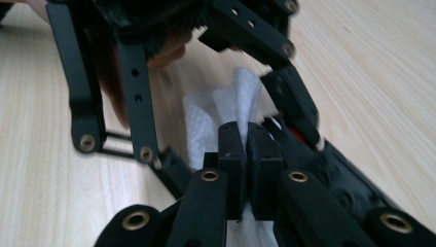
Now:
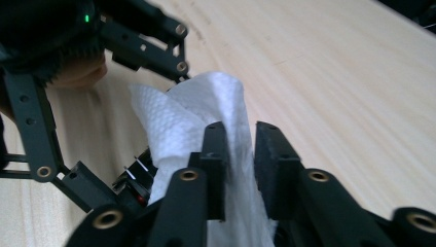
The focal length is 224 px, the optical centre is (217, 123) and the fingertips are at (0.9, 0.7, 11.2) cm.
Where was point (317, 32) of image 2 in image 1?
[402, 25]
